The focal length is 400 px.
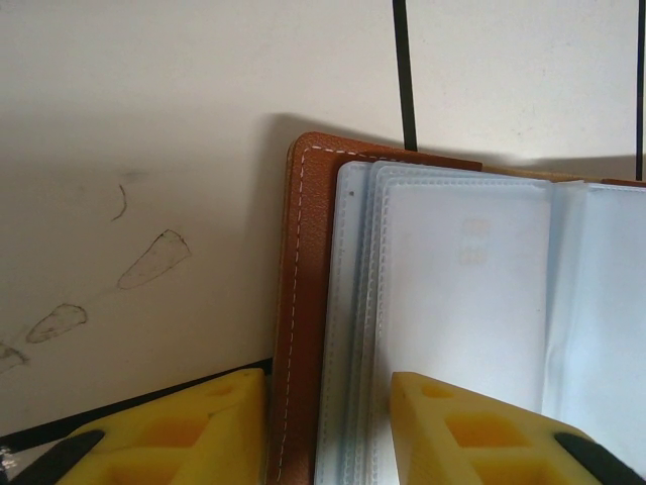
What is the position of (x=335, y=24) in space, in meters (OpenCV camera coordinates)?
(0.003, -0.051, 0.091)

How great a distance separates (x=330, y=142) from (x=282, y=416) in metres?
0.061

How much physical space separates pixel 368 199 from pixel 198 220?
0.120 ft

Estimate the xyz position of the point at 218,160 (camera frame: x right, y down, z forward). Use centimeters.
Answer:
(-2.2, -1.8, 8.4)

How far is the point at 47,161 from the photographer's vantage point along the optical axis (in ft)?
0.236

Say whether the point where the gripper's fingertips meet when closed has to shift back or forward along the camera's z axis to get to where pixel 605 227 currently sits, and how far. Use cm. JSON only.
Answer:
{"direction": "forward", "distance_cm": 2.4}

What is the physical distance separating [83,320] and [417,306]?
0.231 ft

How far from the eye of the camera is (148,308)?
0.082 metres

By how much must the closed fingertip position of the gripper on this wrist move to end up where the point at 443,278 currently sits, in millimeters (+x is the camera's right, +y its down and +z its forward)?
(28, -26, 1)

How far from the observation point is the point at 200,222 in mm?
84

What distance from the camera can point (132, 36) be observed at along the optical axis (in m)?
0.075

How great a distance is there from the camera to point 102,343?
79 millimetres

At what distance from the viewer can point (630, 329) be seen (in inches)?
5.06

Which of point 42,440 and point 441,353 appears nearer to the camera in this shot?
point 42,440

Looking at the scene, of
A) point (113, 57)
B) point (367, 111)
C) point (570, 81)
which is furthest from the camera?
point (570, 81)

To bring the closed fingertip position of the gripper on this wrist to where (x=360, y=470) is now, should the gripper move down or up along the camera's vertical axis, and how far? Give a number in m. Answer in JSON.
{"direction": "down", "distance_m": 0.017}

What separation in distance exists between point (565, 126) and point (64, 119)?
13.7 centimetres

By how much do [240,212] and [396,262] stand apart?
0.118ft

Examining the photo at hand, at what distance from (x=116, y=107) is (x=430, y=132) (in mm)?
74

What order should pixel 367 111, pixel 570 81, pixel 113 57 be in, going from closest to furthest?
pixel 113 57, pixel 367 111, pixel 570 81

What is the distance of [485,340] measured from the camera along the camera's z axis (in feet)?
0.337

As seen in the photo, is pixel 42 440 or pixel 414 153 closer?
pixel 42 440

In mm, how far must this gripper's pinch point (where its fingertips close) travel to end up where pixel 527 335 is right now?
58

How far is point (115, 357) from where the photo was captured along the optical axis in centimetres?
8.0

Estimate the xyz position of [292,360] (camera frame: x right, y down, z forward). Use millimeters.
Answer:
(-6, 25, 87)

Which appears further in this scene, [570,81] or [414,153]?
[570,81]

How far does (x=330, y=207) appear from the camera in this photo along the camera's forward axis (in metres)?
0.087
